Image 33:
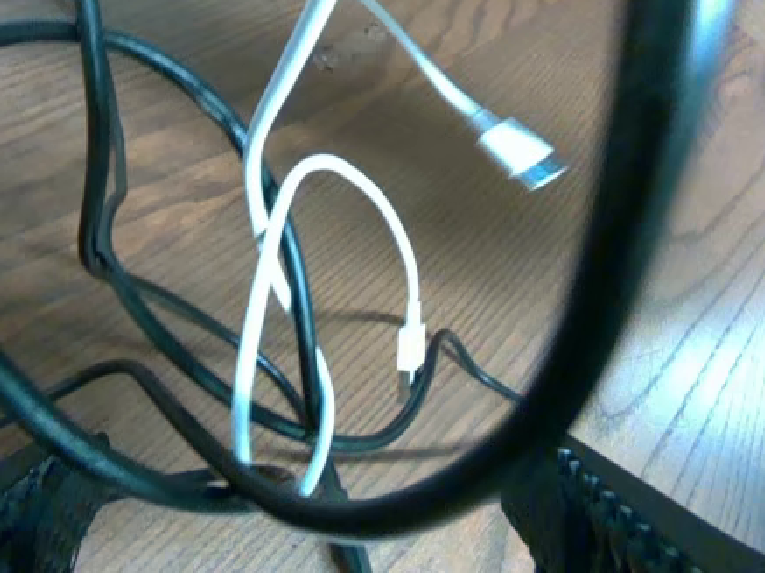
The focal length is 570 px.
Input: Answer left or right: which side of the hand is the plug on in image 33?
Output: right
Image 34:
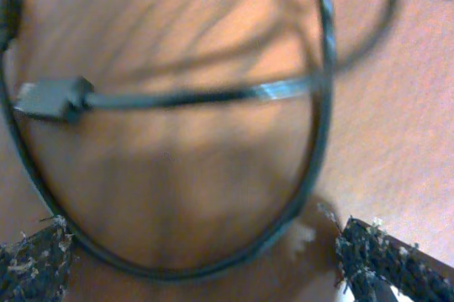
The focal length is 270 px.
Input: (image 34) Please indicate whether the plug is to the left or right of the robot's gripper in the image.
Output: left
